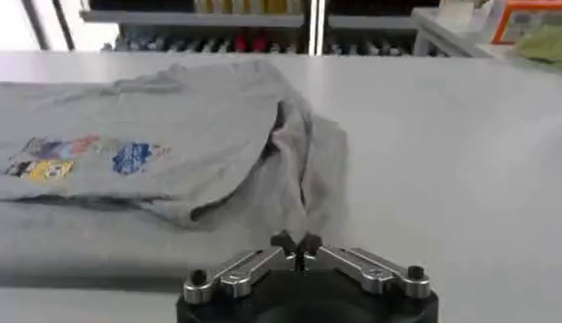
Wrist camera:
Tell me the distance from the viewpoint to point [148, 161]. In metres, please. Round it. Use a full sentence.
The camera sees point [148, 161] at a depth of 0.31m.
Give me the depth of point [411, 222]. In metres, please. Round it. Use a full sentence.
Along the camera's viewing axis, point [411, 222] is 0.27m out.
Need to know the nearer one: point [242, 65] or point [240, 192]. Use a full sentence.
Comparing point [242, 65] and point [240, 192], the smaller distance from the camera belongs to point [240, 192].
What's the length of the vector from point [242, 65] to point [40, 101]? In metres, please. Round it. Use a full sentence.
The real-world distance between point [242, 65] and point [40, 101] is approximately 0.29m.
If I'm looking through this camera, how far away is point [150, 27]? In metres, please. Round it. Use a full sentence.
The z-distance from the camera to point [150, 27] is 1.55m.
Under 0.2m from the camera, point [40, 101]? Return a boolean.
false
